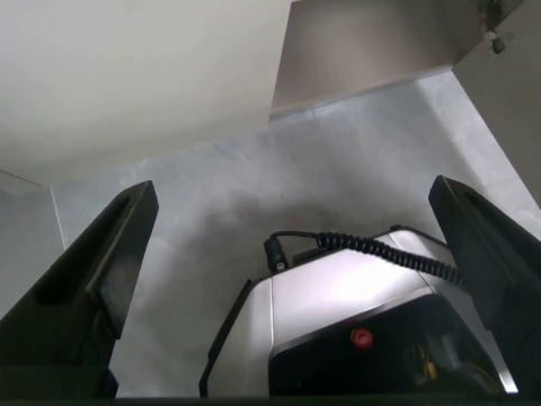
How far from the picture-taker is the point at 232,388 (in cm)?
46.8

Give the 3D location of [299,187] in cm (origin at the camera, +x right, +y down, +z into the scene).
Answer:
(5.9, -3.1, 74.9)

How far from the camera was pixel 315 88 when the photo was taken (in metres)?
0.657

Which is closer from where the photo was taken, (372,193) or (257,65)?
(257,65)

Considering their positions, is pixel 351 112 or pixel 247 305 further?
pixel 351 112

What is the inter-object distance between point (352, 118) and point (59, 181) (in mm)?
574

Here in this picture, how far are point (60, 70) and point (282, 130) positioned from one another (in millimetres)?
486

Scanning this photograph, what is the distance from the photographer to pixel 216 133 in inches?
24.15

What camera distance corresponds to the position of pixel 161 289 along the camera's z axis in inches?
27.04

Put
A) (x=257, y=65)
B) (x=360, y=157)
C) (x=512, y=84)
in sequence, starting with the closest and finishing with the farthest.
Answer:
(x=257, y=65)
(x=512, y=84)
(x=360, y=157)

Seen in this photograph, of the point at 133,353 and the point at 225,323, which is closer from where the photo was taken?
the point at 225,323

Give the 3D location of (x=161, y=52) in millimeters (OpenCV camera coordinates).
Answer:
(-105, -146, 355)

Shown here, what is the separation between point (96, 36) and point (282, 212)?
48.9 cm

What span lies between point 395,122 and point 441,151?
0.390ft

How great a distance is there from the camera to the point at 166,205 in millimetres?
711

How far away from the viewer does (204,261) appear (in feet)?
2.307

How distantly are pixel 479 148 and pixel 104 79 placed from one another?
0.767m

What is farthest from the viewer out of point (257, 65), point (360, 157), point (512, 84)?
point (360, 157)

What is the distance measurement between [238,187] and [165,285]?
23.5 centimetres

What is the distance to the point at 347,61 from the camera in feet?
2.202

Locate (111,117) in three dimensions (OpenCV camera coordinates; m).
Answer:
(-0.195, -0.104, 0.446)

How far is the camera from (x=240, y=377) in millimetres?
466

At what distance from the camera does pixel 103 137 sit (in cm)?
49.0
